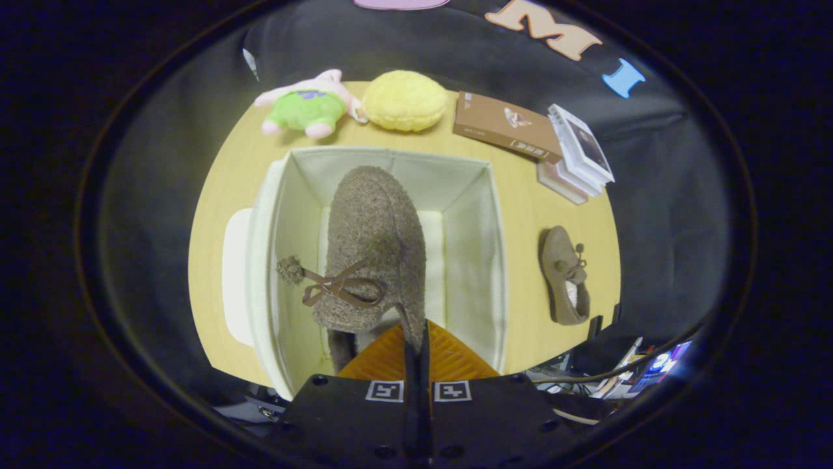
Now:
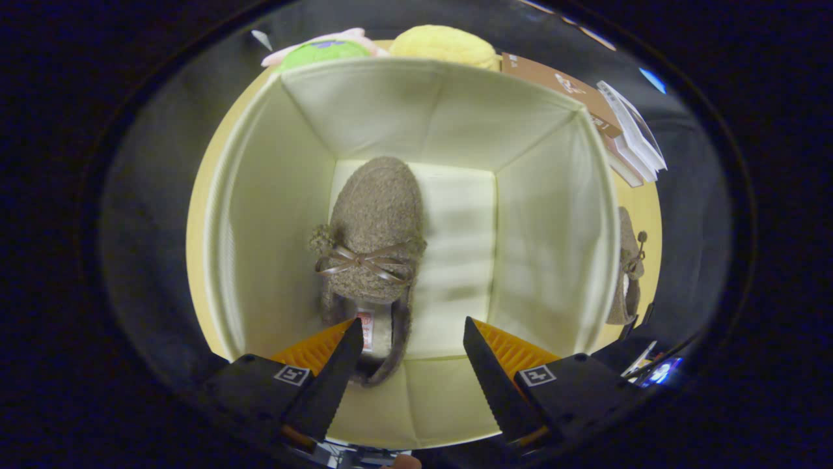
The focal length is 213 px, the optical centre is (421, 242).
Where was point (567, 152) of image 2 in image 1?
[481, 201]
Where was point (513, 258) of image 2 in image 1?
[454, 278]
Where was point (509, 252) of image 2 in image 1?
[452, 274]
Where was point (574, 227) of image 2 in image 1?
[485, 252]
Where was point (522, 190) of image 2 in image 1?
[457, 228]
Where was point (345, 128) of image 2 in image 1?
[331, 187]
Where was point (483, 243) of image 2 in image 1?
[434, 269]
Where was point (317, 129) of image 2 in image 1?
[312, 187]
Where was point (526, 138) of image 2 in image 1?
[457, 191]
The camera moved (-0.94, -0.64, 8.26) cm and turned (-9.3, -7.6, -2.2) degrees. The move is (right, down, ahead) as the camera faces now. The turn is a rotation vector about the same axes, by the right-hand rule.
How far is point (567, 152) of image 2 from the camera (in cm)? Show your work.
Same point in image 1: (481, 201)
Lens distortion: too large to triangulate
Depth ≈ 11.2 cm
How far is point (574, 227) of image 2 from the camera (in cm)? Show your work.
Same point in image 1: (485, 252)
Lens distortion: too large to triangulate
Depth ≈ 11.3 cm
